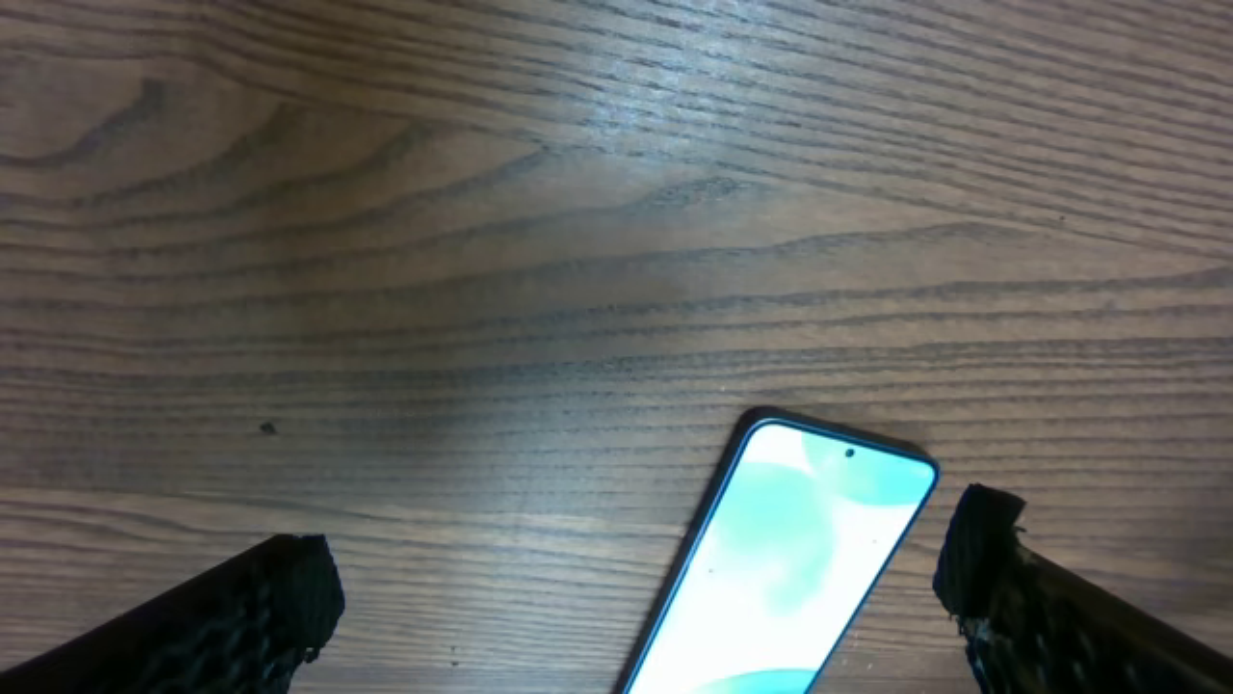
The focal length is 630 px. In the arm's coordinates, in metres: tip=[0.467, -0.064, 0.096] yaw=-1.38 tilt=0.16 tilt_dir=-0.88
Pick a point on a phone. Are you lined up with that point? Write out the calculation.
Phone: at (819, 490)
Spot straight below the gripper: (568, 337)
Error right in the picture: about 0.083 m
Error up in the picture: about -0.056 m
Picture right, in the arm's axes = (cos(yaw), sin(yaw)) = (cos(-1.38), sin(-1.38)) = (0.190, -0.982)
Picture up, in the arm's axes = (-sin(yaw), cos(yaw)) = (0.982, 0.190)
Move = error right * picture right + error up * picture up = 0.083 * (0.190, -0.982) + (-0.056) * (0.982, 0.190) = (-0.039, -0.092) m
Goal = tip + move = (0.467, -0.064) + (-0.039, -0.092) = (0.428, -0.156) m
Distance to move = sqrt((-0.039)^2 + (-0.092)^2) = 0.100 m
Lined up (within 0.02 m)? 0.100 >= 0.02, so no
